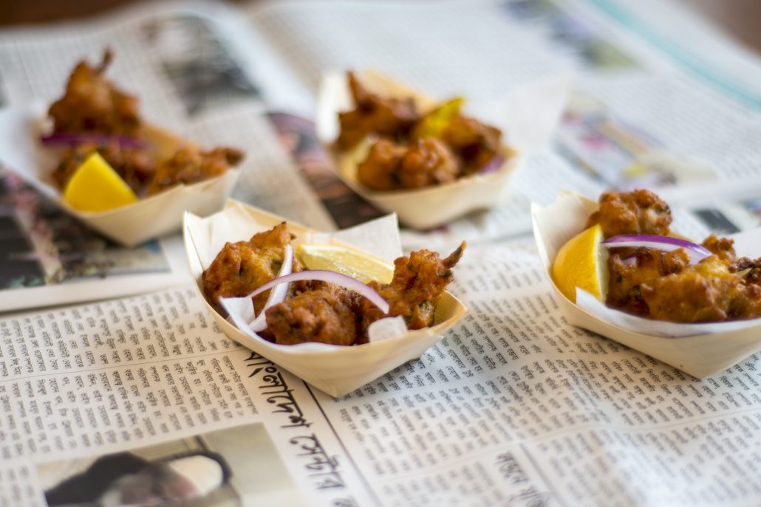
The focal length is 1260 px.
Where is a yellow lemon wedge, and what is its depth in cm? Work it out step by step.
Pixel: (345, 262)
Edge pixels: (296, 251), (392, 274)
Span in the image = sqrt((392 - 296)^2 + (274 - 251)^2) = 99 px
Real span: about 4.6 cm
Distance = focal length * real span / span in the image = 1260 * 4.6 / 99 = 58.5 cm
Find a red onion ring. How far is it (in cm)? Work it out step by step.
Pixel: (332, 280)
Edge pixels: (248, 295), (386, 301)
Span in the image = sqrt((386 - 248)^2 + (301 - 295)^2) = 138 px
Real span: about 6.1 cm
Distance = focal length * real span / span in the image = 1260 * 6.1 / 138 = 55.7 cm
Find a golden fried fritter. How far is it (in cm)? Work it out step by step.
Pixel: (413, 288)
Edge pixels: (363, 330), (464, 246)
Span in the image = sqrt((464 - 363)^2 + (330 - 246)^2) = 131 px
Real span: about 5.7 cm
Distance = focal length * real span / span in the image = 1260 * 5.7 / 131 = 54.8 cm
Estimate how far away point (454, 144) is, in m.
0.72
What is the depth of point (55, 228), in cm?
70.9
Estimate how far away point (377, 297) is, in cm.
54.6
